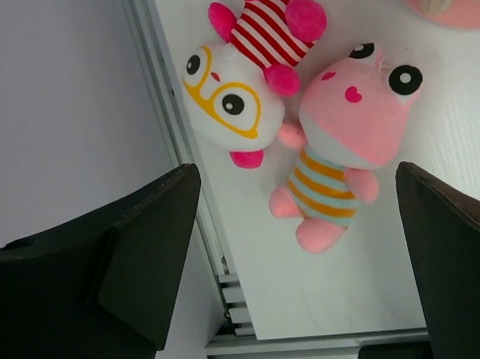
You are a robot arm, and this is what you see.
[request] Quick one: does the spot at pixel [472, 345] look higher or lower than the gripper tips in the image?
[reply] lower
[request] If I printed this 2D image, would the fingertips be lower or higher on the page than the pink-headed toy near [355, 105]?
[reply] lower
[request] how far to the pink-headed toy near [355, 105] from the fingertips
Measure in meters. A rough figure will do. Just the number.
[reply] 0.19
